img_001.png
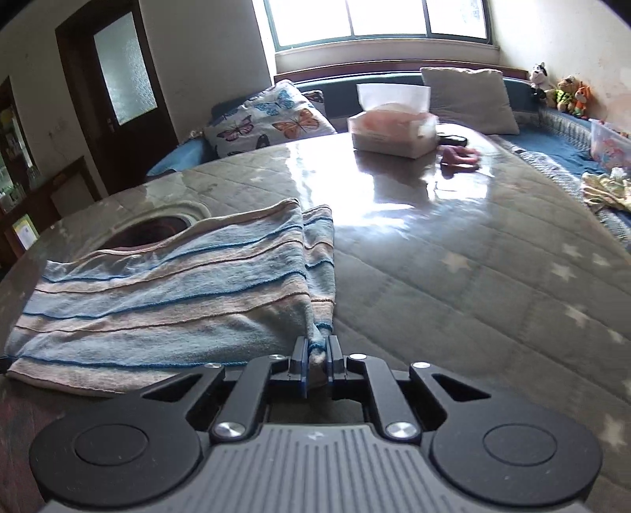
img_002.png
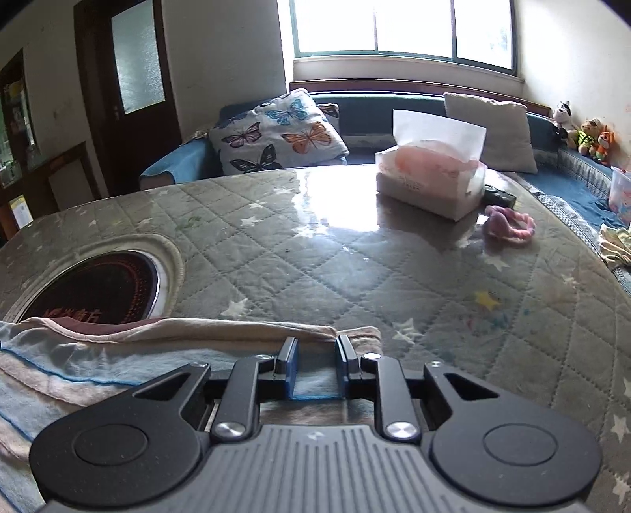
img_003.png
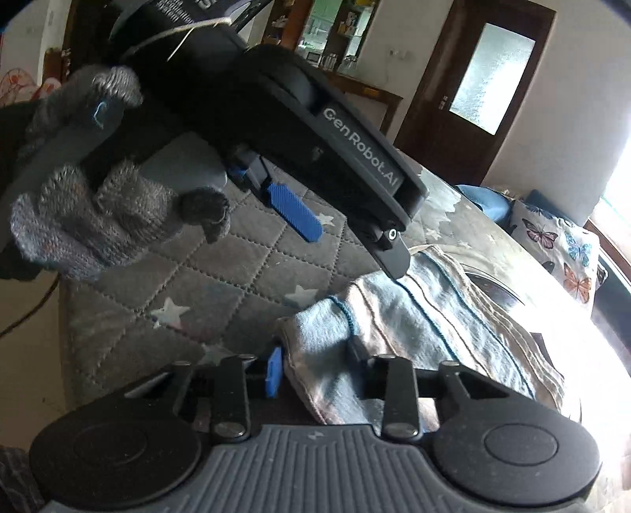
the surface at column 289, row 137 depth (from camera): 9 cm
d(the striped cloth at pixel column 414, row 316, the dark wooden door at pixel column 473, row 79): 265 cm
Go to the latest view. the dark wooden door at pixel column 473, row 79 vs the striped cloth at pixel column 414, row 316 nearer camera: the striped cloth
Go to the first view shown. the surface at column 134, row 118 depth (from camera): 182 cm
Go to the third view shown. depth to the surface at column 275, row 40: 331 cm
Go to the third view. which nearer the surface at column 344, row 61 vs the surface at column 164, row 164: the surface at column 164, row 164
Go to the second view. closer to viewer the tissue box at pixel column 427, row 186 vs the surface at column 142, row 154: the tissue box at pixel column 427, row 186
